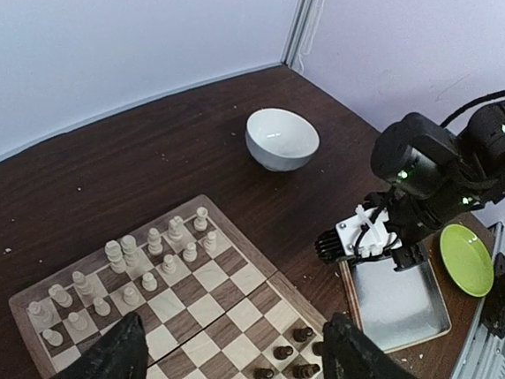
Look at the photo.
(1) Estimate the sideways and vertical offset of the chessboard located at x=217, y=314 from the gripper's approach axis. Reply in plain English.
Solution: In gripper coordinates, pointing the fingers straight at the chessboard located at x=217, y=314 calls for a shift of 18 mm left and 168 mm down.
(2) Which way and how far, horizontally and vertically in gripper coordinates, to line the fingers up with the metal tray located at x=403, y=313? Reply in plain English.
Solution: In the gripper's own frame, pointing the fingers straight at the metal tray located at x=403, y=313 calls for a shift of 241 mm right and 233 mm down.
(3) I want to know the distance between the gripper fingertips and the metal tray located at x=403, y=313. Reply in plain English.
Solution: The gap between the jaw tips and the metal tray is about 378 mm.
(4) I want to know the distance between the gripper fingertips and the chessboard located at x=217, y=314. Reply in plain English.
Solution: The gap between the jaw tips and the chessboard is about 222 mm.
